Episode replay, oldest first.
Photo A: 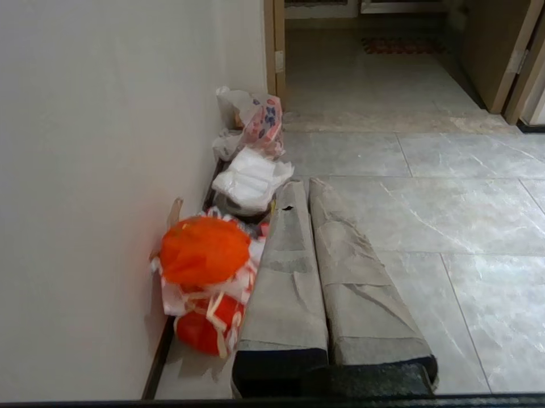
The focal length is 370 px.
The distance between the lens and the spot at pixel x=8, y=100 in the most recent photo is 0.42 m.
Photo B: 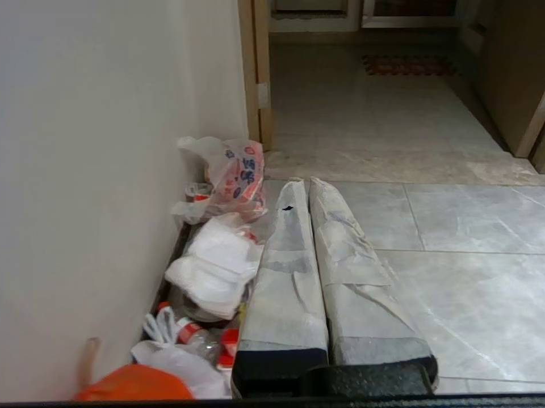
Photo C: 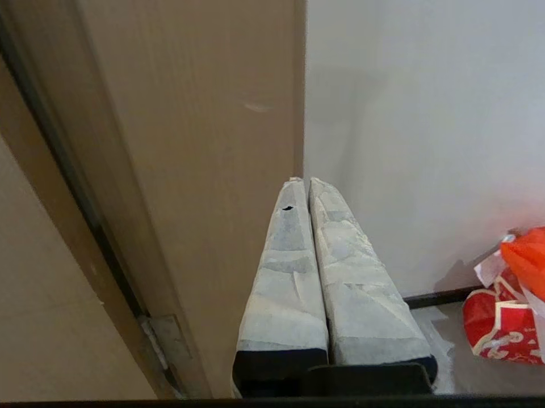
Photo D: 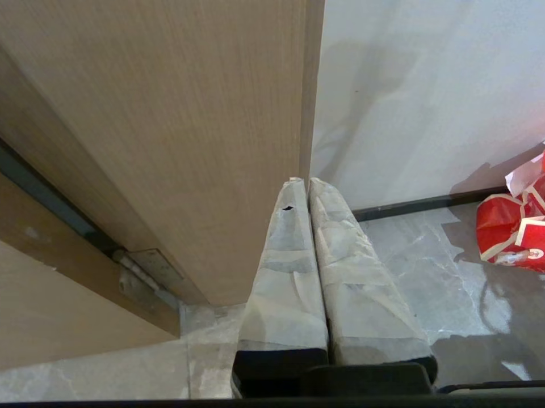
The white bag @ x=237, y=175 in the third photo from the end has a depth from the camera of 1.18 m.
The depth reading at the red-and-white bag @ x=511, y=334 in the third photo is 0.74 m.
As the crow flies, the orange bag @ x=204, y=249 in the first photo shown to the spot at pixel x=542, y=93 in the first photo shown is 1.63 m.
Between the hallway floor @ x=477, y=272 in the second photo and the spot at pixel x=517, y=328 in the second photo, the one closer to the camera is the spot at pixel x=517, y=328 in the second photo.
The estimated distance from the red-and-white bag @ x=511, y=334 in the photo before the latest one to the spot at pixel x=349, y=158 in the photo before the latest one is 0.50 m.
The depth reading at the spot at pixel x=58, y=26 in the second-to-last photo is 0.31 m.
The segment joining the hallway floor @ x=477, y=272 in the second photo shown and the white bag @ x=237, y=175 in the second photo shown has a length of 0.78 m.
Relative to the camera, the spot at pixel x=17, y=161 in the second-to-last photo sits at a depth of 0.31 m.
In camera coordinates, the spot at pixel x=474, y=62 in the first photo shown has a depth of 2.12 m.
